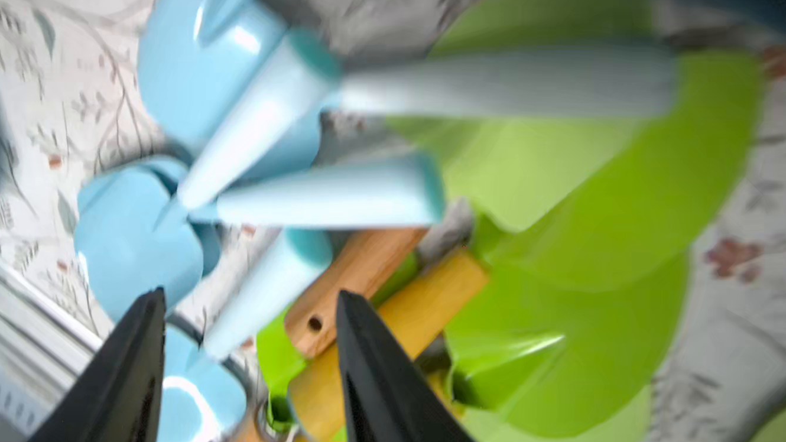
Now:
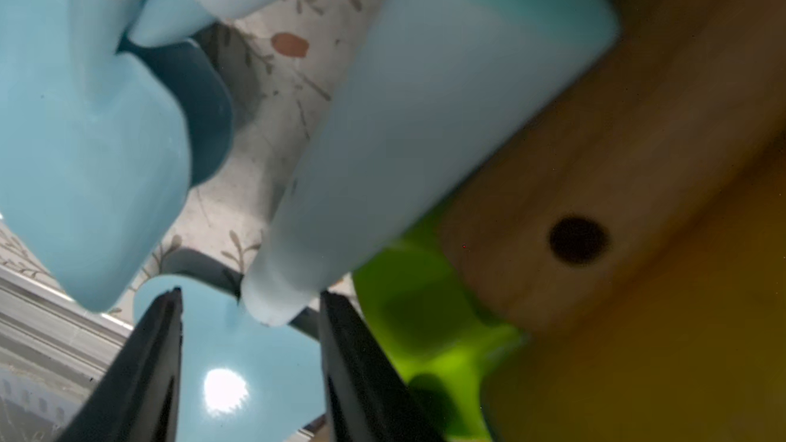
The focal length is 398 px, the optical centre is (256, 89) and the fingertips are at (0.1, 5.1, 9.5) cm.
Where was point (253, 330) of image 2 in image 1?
[204, 365]
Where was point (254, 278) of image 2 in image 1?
[211, 333]
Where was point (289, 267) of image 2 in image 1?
[230, 327]
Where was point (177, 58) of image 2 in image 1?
[203, 228]
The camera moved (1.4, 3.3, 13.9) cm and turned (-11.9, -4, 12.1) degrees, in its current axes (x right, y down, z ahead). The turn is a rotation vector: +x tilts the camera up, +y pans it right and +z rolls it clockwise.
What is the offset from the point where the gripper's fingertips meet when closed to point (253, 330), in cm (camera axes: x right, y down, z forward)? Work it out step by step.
Match in image 1: (204, 365)
Lens distortion: small, but non-square pixels can throw off triangulation
Estimated depth ≈ 12.8 cm
Right of the camera ≈ -0.1 cm
Down from the camera ≈ 7.2 cm
Offset = (right, down, depth) - fingertips = (-0.1, 7.2, 12.8) - (0.1, 5.1, 9.5) = (-0.2, 2.1, 3.3) cm
Would closing now pinch that exact spot? no
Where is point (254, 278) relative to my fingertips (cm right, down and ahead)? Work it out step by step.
Match in image 1: (211, 333)
Lens distortion: small, but non-square pixels can throw off triangulation
Estimated depth ≈ 10.6 cm
Right of the camera ≈ -0.1 cm
Down from the camera ≈ 4.7 cm
Offset = (right, down, depth) - fingertips = (-0.1, 4.7, 10.6) - (0.1, 5.1, 9.5) = (-0.2, -0.4, 1.1) cm
Would closing now pinch that exact spot? maybe
